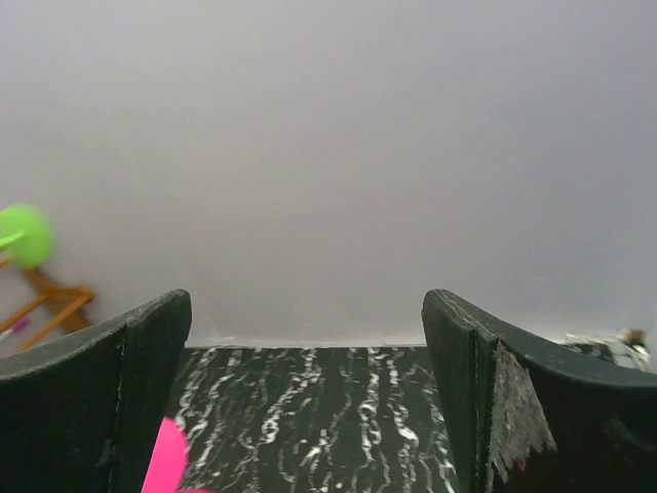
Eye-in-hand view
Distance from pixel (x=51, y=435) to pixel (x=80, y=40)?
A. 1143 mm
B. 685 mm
B
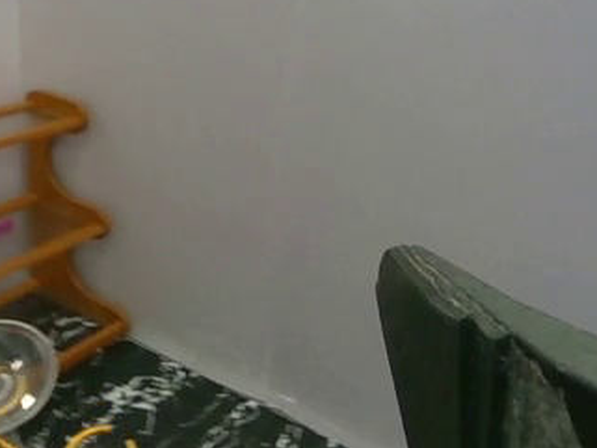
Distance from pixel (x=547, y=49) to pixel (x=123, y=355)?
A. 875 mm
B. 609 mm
B
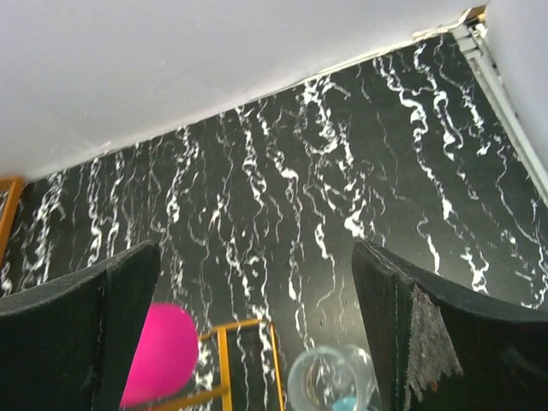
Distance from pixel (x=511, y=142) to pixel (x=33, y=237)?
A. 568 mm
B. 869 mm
B
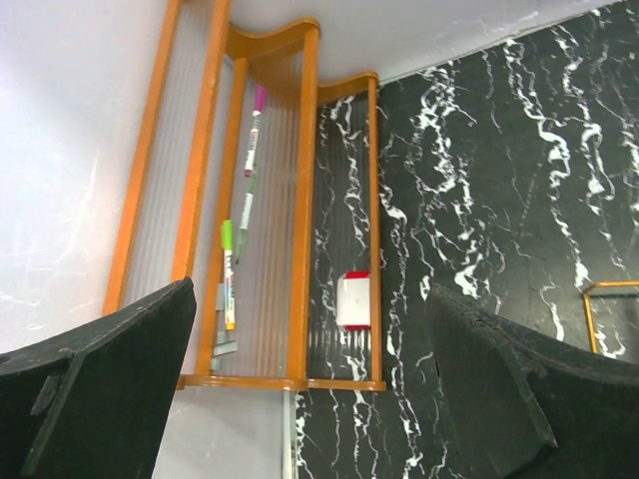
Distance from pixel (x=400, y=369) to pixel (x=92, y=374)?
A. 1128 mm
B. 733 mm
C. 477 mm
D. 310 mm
C
